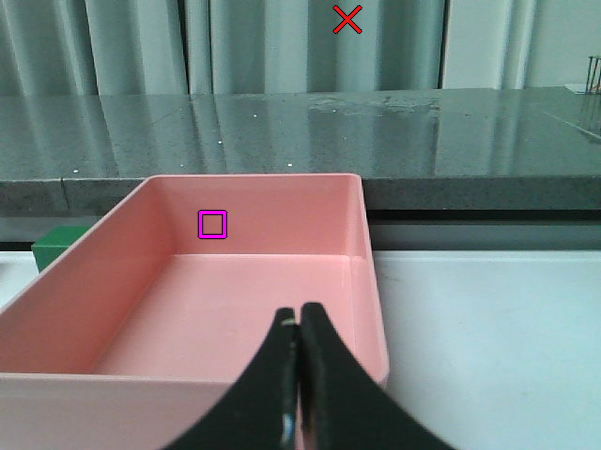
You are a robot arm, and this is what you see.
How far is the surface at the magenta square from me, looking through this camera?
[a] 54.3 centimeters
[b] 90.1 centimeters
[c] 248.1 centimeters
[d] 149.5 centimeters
[a]
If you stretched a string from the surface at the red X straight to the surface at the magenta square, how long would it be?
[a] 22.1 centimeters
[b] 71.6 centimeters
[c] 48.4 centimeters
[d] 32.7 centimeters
[b]
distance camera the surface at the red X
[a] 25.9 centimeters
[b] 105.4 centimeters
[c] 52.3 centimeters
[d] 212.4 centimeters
[b]
